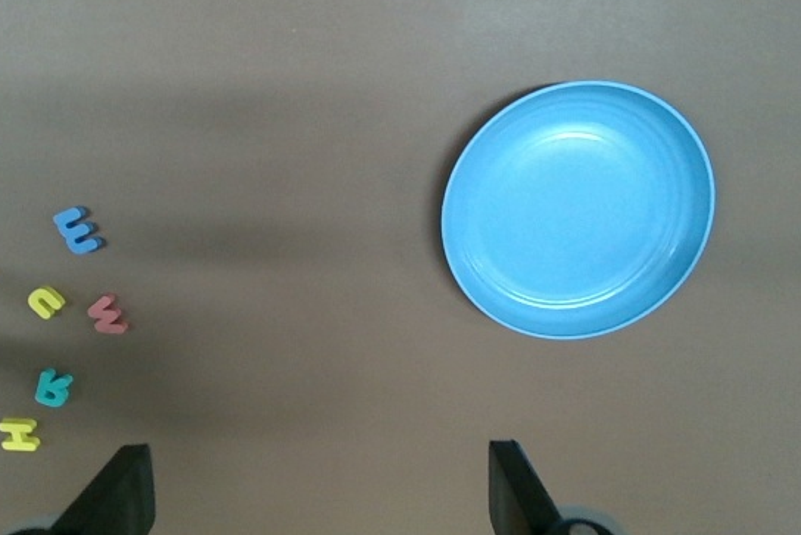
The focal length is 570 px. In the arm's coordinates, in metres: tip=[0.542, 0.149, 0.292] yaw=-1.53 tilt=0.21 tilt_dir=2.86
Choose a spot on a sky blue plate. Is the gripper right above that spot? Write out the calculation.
Sky blue plate: pixel (580, 196)
Spot straight below the gripper: (367, 200)
Gap right in the image ≈ 0.163 m
Gap up in the image ≈ 0.003 m
Image right, in the arm's axes = (cos(yaw), sin(yaw)) = (cos(-1.53), sin(-1.53)) = (0.041, -0.999)
Image up, in the arm's axes = (-sin(yaw), cos(yaw)) = (0.999, 0.041)
Move = gap right × image right + gap up × image up = 0.163 × (0.041, -0.999) + 0.003 × (0.999, 0.041) = (0.010, -0.163) m
Goal = tip + move = (0.542, 0.149) + (0.010, -0.163) = (0.552, -0.014) m
Length of the move = √(0.010² + (-0.163)²) = 0.163 m
Lined up (within 0.02 m)? 0.163 ≥ 0.02, so no
